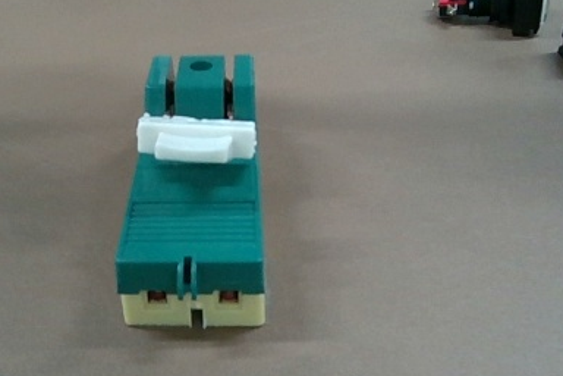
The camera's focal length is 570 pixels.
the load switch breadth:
42 mm
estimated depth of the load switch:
181 mm
